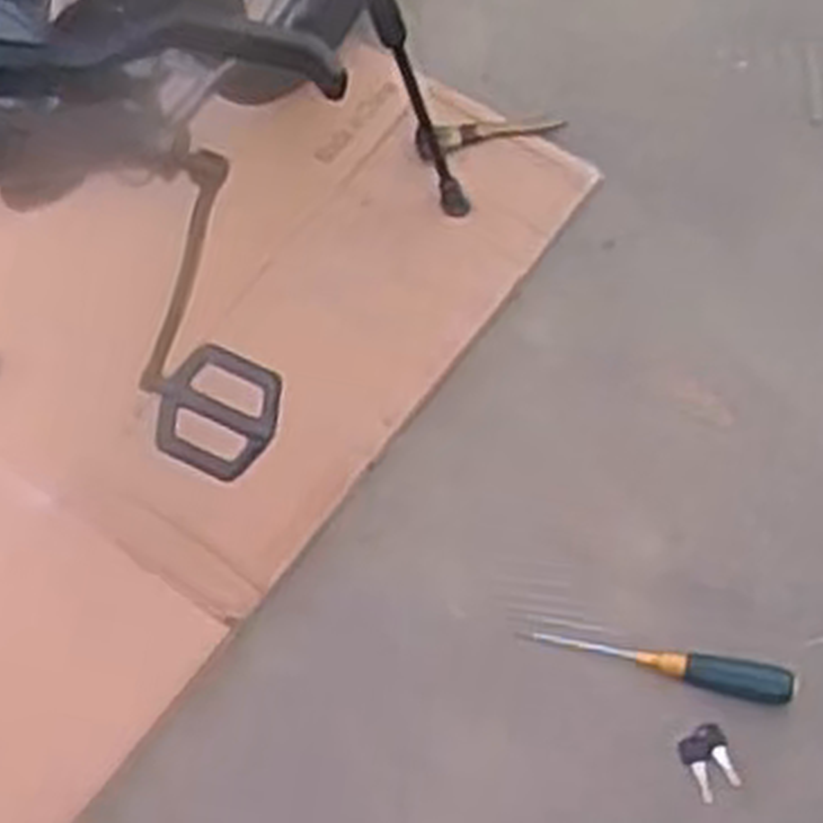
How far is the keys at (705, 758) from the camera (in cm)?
114.3
